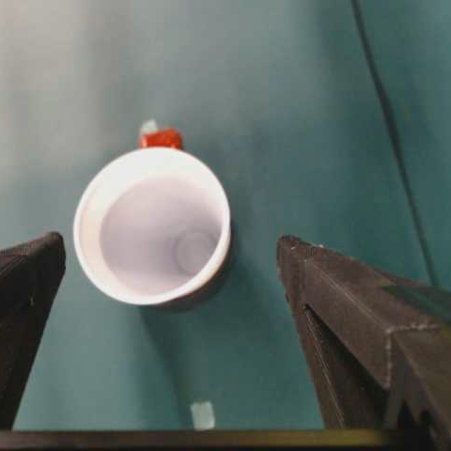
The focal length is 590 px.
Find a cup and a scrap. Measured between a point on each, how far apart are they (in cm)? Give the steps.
Cup: pixel (152, 226), depth ~ 34.8 cm
Scrap: pixel (202, 413), depth ~ 35.0 cm
Difference in the image plane ~ 11.5 cm
Depth difference = 35.0 - 34.8 = 0.2 cm
Distance = sqrt(difference in the image plane**2 + depth difference**2) = sqrt(11.5**2 + 0.2**2) = 11.5 cm
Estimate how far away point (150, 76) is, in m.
0.403
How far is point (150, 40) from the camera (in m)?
0.409
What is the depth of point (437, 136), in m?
0.377
